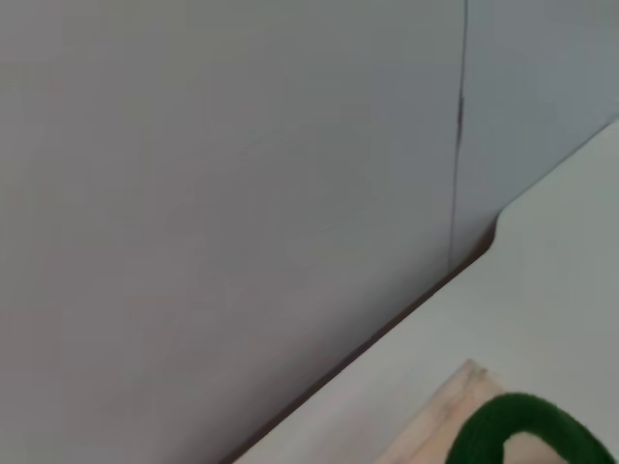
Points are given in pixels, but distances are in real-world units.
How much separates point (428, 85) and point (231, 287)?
185 mm

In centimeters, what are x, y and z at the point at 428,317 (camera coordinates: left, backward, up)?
(-10.4, -48.8, -6.9)

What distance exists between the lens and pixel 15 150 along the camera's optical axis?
0.231 metres

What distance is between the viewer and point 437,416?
428 millimetres

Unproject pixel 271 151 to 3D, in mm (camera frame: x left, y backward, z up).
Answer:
(17, -324, 46)

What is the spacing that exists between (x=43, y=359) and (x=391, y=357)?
26.6 cm

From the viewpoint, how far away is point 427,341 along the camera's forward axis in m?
0.472

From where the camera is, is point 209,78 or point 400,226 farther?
point 400,226

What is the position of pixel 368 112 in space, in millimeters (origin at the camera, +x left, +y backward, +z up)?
(-41, -364, 75)

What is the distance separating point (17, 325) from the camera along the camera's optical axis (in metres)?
0.271

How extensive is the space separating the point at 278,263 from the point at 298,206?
42 millimetres

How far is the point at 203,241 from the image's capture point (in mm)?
323

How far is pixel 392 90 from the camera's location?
14.45 inches

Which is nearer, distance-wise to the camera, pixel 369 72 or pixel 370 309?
pixel 369 72

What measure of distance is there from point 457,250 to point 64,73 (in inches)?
15.96

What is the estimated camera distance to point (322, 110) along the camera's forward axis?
335 mm

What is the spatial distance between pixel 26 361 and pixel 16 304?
36mm

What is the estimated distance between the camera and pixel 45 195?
249 mm

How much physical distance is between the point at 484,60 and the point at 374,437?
0.915 feet

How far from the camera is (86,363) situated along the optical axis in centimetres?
31.2

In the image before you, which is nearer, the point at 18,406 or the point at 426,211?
the point at 18,406
